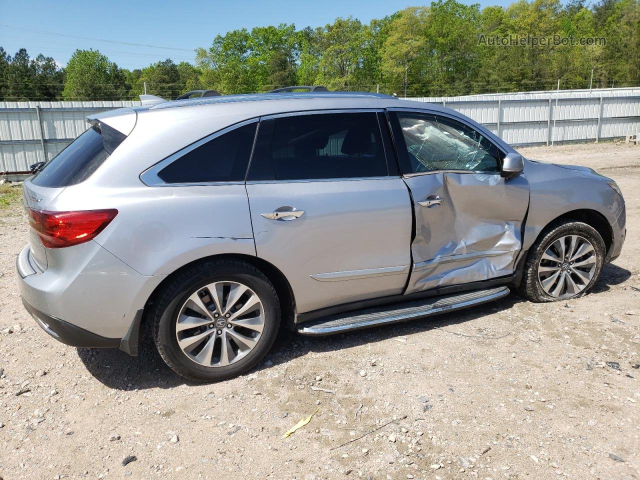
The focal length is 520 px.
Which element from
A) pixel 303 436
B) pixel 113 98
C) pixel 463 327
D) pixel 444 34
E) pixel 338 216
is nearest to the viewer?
pixel 303 436

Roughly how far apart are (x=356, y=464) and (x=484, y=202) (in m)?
2.32

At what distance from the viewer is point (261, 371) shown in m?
3.57

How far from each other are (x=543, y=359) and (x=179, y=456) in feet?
8.13

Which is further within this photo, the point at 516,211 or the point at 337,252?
the point at 516,211

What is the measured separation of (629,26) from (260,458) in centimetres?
8751

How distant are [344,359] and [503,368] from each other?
1085 mm

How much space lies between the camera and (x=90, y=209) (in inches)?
115

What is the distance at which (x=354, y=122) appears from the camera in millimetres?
3764

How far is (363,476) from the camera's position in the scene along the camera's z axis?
8.39 feet

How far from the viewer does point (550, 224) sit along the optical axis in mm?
4414

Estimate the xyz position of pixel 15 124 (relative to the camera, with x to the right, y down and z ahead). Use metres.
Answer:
(-9.21, -3.48, 15.66)

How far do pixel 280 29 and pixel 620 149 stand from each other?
6437 cm

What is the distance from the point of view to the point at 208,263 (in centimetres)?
320

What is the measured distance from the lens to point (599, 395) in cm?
315

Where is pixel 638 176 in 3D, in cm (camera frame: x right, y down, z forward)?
(774, -155, 1259)

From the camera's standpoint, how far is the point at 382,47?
7012 cm

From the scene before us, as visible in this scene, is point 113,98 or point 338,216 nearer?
point 338,216

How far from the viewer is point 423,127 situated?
4.05 meters

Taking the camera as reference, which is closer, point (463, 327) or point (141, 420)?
point (141, 420)

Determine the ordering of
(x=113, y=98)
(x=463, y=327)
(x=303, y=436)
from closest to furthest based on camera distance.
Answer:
(x=303, y=436) < (x=463, y=327) < (x=113, y=98)

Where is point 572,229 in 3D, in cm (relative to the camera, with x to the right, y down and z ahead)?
(216, -9, 443)

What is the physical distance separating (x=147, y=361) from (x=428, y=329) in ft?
7.11
